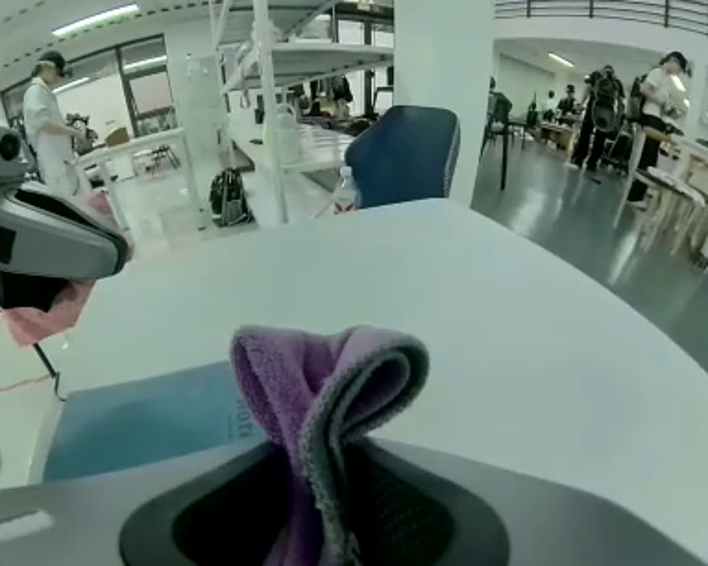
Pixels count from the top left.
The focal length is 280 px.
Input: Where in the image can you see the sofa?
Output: can't see any sofa
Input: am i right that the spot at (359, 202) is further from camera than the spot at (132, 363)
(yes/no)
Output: yes
